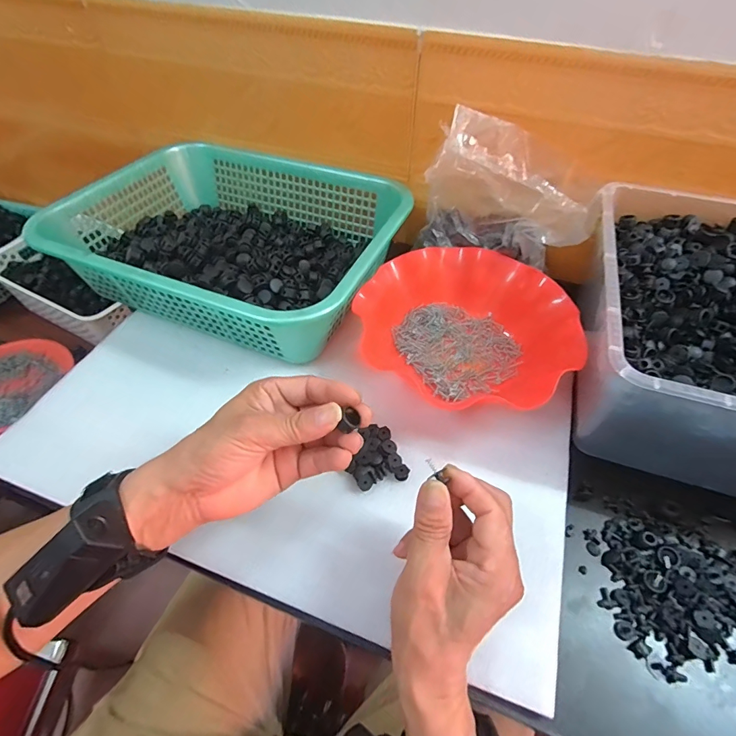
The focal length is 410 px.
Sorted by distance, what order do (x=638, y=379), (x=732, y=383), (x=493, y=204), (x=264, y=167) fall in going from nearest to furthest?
(x=638, y=379) < (x=732, y=383) < (x=493, y=204) < (x=264, y=167)

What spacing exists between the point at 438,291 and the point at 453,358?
9.2cm

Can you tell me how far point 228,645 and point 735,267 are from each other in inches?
24.55

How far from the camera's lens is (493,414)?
1.384ft

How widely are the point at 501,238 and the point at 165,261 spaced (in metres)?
0.391

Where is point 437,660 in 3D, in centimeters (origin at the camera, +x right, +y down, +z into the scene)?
(4.1, 17.1, 23.9)

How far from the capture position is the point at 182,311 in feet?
1.462

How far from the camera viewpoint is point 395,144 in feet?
1.737

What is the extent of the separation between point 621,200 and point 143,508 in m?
0.549

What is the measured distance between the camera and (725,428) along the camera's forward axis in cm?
30.3

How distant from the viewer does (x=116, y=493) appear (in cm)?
26.6

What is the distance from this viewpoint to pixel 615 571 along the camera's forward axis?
1.100ft

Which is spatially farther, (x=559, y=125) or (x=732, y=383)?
(x=559, y=125)

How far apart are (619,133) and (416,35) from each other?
0.240 metres

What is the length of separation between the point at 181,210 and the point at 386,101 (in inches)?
13.56

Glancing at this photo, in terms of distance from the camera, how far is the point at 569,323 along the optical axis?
0.418 m

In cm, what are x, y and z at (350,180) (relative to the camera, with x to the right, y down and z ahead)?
(-2.3, -25.1, 54.6)

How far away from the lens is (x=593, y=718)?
28.0cm

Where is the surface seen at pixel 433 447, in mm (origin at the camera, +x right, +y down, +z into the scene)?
(63, 77, 396)

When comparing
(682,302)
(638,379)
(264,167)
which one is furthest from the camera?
(264,167)

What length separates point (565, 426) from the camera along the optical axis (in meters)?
0.408

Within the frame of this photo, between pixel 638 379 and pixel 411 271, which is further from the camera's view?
pixel 411 271
